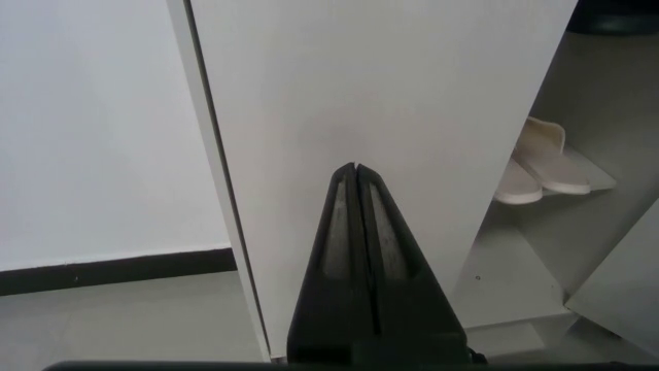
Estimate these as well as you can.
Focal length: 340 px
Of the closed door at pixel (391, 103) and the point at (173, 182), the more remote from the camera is the point at (173, 182).
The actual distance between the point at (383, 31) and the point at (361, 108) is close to 2.5 inches.
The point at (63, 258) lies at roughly 28.1 inches from the camera.
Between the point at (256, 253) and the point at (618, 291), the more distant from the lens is the point at (618, 291).
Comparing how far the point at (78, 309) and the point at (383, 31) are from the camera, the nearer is the point at (383, 31).
